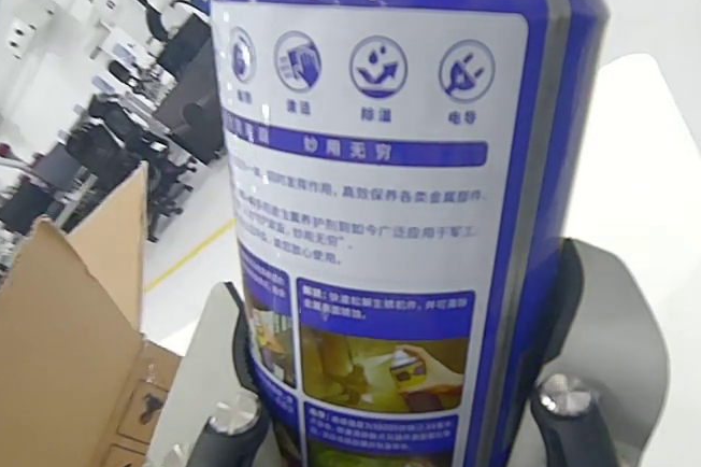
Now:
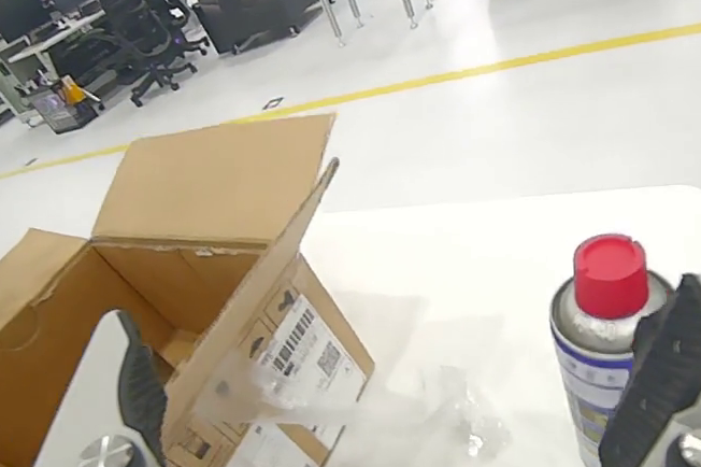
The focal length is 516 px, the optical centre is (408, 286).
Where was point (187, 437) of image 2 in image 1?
out of view
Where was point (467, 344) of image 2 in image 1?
hidden
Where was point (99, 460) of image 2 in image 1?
moved
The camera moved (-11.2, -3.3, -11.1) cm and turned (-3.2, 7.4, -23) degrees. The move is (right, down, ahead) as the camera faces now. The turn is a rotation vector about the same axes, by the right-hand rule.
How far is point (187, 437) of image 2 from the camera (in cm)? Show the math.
Same point in image 1: out of view, so can't triangulate
Depth by eye ≈ 32.1 cm
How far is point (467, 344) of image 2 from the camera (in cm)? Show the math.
Same point in image 1: hidden, so can't triangulate
Depth by eye ≈ 49.2 cm
